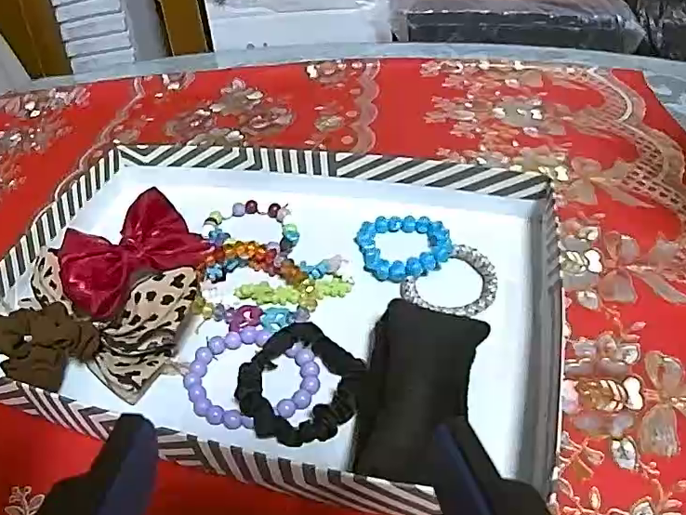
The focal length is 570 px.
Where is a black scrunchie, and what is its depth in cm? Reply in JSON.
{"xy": [326, 417], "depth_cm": 26.6}
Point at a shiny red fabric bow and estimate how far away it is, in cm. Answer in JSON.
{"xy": [156, 242], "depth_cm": 35.7}
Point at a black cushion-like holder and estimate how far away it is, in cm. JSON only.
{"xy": [415, 389], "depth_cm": 23.4}
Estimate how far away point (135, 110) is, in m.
0.59
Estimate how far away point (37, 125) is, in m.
0.61
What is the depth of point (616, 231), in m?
0.34
